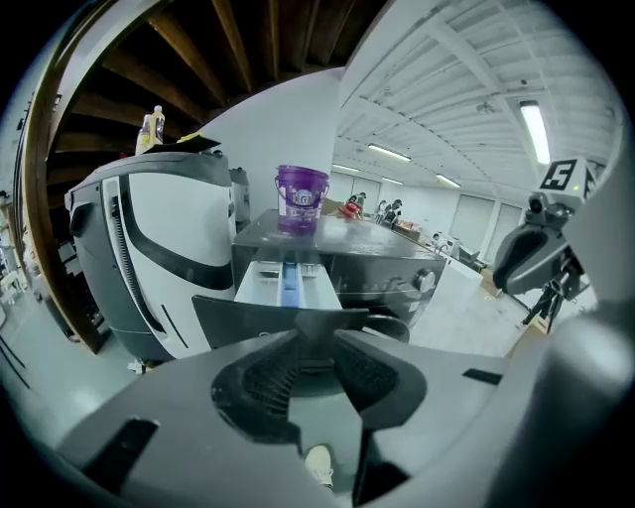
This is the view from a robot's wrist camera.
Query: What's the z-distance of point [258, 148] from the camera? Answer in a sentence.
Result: From where the picture was taken, point [258, 148] is about 1.29 meters away.
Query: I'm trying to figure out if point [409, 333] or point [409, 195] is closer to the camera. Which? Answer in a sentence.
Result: Comparing point [409, 333] with point [409, 195], the nearer to the camera is point [409, 333].
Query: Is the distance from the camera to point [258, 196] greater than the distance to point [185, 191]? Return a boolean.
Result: True
